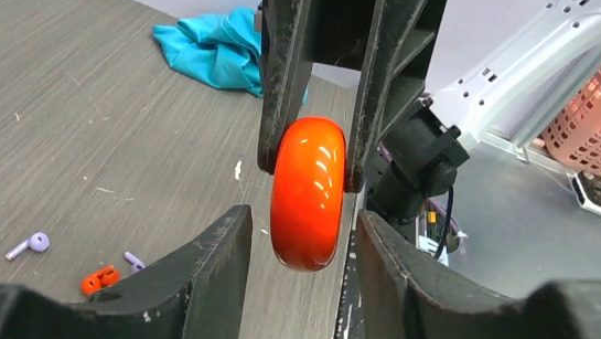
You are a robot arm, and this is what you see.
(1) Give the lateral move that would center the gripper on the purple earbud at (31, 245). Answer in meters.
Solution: 0.237 m to the left to line up with the purple earbud at (31, 245).
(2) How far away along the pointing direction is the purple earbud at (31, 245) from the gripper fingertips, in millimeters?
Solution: Something like 99 mm.
